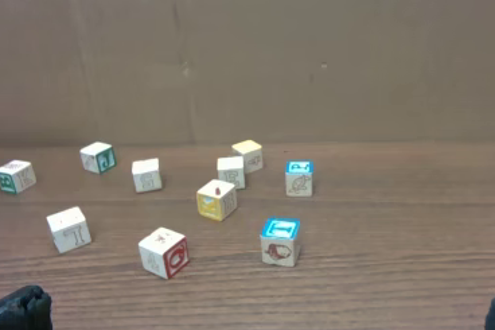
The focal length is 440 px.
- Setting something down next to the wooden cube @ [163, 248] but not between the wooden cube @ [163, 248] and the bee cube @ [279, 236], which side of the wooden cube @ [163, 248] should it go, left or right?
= left
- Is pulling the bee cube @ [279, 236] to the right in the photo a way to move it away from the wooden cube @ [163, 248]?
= yes
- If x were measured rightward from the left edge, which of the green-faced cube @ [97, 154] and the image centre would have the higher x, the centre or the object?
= the centre
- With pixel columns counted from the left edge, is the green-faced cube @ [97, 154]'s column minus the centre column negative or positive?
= negative
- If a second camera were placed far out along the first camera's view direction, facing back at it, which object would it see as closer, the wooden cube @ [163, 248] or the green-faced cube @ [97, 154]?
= the green-faced cube
